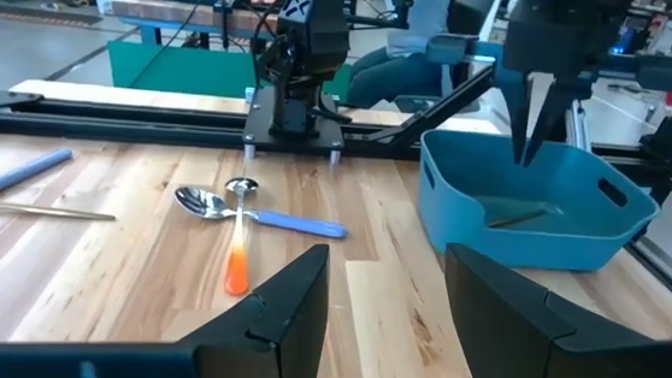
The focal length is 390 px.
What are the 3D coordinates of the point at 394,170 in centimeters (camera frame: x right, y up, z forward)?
(7.7, 2.4, 50.7)

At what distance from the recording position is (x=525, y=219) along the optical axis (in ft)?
1.43

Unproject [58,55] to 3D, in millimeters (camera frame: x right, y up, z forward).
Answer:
(-2235, 1074, 3248)

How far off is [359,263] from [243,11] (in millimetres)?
1316

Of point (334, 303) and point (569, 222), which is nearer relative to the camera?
point (334, 303)

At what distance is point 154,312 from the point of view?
11.11 inches

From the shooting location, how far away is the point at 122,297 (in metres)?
0.29

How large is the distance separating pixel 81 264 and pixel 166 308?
0.286 feet

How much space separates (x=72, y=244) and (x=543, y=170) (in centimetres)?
48.5

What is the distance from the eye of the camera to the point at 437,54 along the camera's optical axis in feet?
1.04

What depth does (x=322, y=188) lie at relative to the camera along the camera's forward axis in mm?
450

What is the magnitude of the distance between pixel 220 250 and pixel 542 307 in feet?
1.02

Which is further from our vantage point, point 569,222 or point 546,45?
point 569,222

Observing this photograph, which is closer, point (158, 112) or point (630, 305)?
point (630, 305)

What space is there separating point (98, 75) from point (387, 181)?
321.4 cm

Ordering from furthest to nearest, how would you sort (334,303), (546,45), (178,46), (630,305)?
(178,46)
(630,305)
(334,303)
(546,45)

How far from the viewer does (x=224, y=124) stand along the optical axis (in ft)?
1.77

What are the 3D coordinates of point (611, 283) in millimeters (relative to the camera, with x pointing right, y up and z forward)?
(266, -91, 359)

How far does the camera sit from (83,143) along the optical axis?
0.47 meters

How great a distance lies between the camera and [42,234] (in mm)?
338

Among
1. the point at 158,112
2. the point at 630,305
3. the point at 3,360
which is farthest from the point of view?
the point at 158,112

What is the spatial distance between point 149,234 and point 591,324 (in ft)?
1.17

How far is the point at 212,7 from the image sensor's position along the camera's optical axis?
4.576 feet
